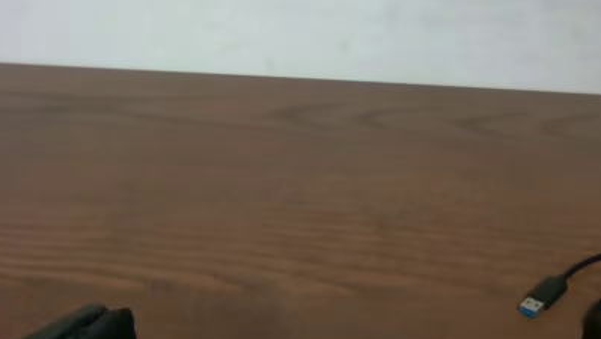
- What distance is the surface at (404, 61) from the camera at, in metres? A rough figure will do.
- Approximately 0.58 metres
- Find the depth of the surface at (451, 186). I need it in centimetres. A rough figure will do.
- Approximately 42 centimetres
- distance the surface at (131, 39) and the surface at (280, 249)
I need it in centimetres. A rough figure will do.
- Approximately 37 centimetres
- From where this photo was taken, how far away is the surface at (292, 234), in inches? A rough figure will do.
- Approximately 15 inches
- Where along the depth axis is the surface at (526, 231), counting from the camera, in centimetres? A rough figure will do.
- Approximately 37 centimetres
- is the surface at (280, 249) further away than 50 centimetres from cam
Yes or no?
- No
